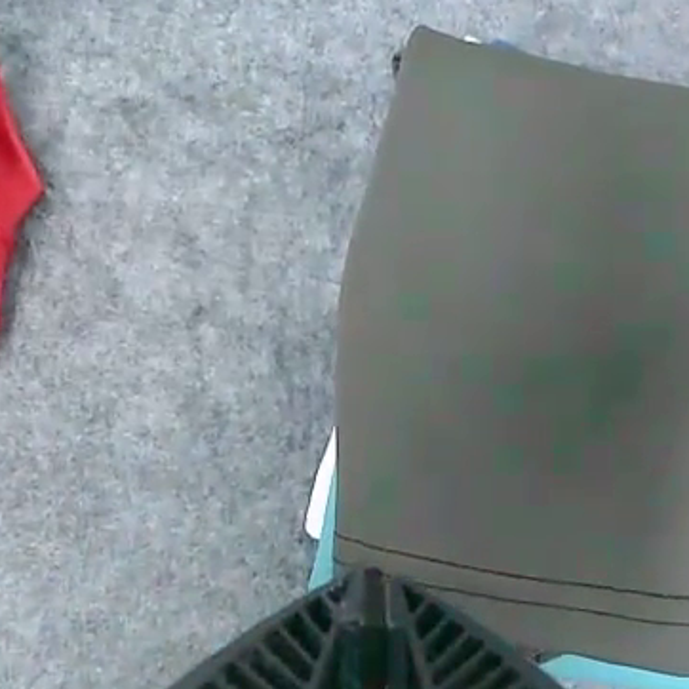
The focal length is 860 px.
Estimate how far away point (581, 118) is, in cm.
24.5
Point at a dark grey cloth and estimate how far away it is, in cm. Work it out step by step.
Pixel: (611, 276)
Endpoints: (556, 651), (668, 87)
Size in pixels = sqrt((668 - 556)**2 + (651 - 87)**2) = 575 px
Actual size ~ 16.4 cm
Depth = focal length * actual size / size in pixels = 860 * 16.4 / 575 = 24.5 cm
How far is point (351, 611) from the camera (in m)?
0.125
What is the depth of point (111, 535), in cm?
27.6
